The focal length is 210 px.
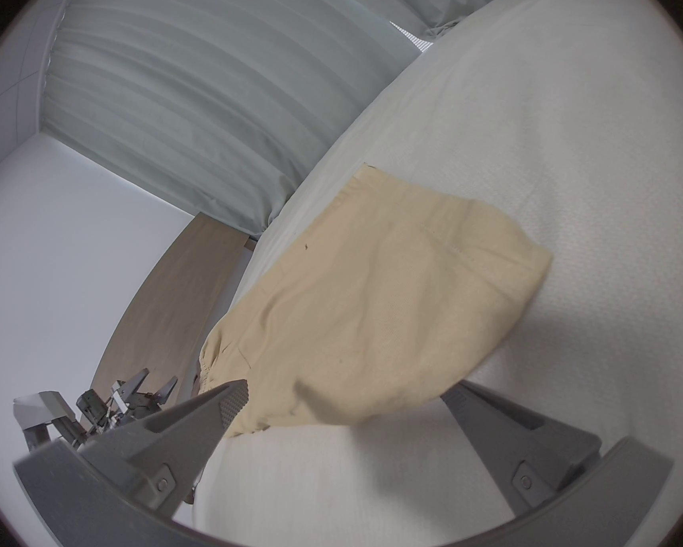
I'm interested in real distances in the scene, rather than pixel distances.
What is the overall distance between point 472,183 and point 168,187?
159.8 cm

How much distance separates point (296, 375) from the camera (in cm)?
11.9

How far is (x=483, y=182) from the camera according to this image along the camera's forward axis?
101 mm

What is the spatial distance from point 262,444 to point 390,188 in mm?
284

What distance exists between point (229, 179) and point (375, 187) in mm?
1204

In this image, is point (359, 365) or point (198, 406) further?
point (359, 365)

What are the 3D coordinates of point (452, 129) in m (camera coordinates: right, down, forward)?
(0.103, -0.134, 0.154)

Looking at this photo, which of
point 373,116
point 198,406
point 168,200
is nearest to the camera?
point 198,406

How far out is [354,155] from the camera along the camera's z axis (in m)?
0.402

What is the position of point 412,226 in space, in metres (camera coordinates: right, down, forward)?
(0.041, -0.027, 0.116)

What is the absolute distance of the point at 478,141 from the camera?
0.119m

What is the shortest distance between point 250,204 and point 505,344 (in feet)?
4.534

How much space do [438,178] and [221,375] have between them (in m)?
0.392

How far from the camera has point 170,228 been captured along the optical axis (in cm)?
105.9

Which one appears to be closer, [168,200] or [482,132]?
[482,132]

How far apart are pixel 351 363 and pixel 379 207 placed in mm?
136

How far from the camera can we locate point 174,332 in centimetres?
78.6

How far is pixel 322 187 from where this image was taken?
0.487 metres

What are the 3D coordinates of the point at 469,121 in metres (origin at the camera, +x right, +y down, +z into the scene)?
(0.111, -0.133, 0.137)

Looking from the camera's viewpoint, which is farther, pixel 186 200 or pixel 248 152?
pixel 186 200

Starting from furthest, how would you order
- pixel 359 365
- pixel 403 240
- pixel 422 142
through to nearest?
pixel 422 142
pixel 403 240
pixel 359 365

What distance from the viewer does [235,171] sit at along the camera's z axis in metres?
1.039

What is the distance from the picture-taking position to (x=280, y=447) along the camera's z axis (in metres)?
0.140
